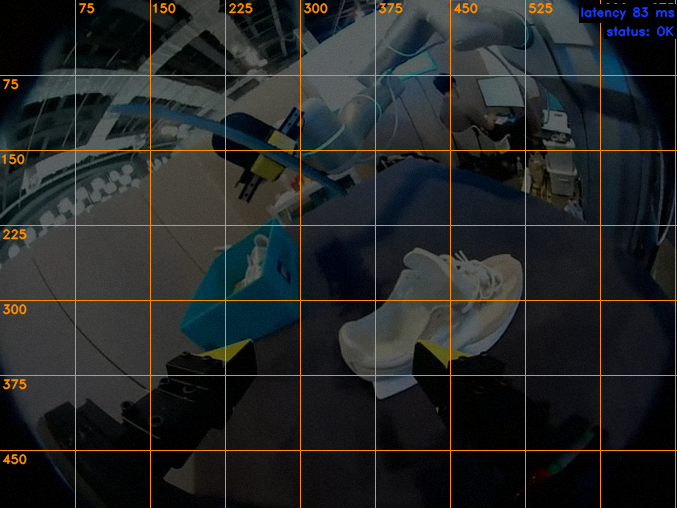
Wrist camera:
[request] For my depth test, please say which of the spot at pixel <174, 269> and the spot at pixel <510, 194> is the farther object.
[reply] My answer is the spot at pixel <174, 269>.
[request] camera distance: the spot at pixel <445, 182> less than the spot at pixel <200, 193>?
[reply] Yep
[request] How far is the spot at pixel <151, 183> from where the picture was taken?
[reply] I'd say 170.5 cm.
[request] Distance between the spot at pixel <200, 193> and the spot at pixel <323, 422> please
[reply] Around 272.3 cm, point to point.
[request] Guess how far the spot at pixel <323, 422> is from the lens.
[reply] About 27.1 cm.
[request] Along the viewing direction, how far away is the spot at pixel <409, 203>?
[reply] That's 63.7 cm.
